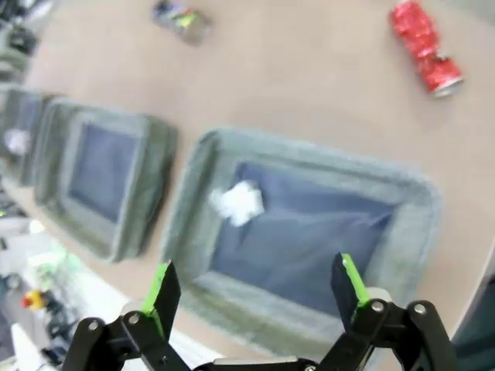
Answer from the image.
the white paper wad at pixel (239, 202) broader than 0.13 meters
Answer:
No
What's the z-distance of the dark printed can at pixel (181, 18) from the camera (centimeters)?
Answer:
36.9
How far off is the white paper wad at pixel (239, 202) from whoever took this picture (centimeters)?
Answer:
34.3
